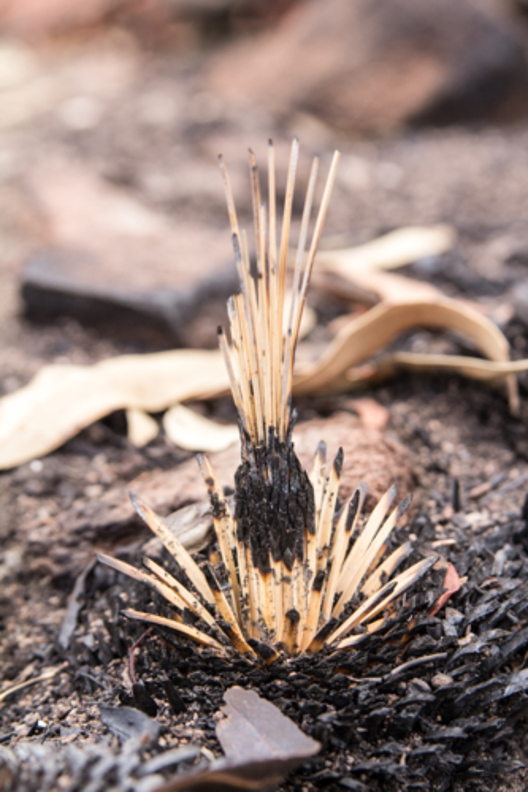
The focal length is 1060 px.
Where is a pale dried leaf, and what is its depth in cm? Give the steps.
Position in the image: (394, 327)
Opposite edges: (300, 373), (495, 325)
Apparent size = √((495 - 300)² + (373 - 325)²) = 201 px
Physical size ≈ 9.5 cm
Distance from the camera = focal length × physical size / apparent size = 1060 × 9.5 / 201 = 50.1 cm
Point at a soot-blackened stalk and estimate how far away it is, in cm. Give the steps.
Position in the image: (273, 501)
Opposite edges: (268, 430), (270, 569)
Apparent size = √((270 - 268)² + (569 - 430)²) = 139 px
Physical size ≈ 4.1 cm
Distance from the camera = focal length × physical size / apparent size = 1060 × 4.1 / 139 = 31.3 cm
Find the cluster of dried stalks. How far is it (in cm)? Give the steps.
Position in the image: (275, 498)
Opposite edges: (270, 146), (275, 659)
Apparent size = √((275 - 270)² + (659 - 146)²) = 513 px
Physical size ≈ 15.3 cm
Distance from the camera = focal length × physical size / apparent size = 1060 × 15.3 / 513 = 31.6 cm
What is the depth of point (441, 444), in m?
0.470
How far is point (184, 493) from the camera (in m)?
0.411
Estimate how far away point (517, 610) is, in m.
0.347
